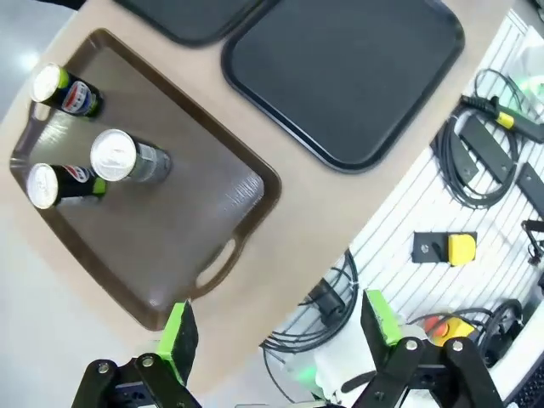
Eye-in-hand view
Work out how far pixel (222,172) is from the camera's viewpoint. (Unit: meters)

0.395

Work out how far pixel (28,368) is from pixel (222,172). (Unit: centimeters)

64.4

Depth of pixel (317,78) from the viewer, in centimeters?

38.5

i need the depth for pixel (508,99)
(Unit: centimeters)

52.3

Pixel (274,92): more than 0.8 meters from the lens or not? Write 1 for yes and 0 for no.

0

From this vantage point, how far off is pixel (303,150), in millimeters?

393

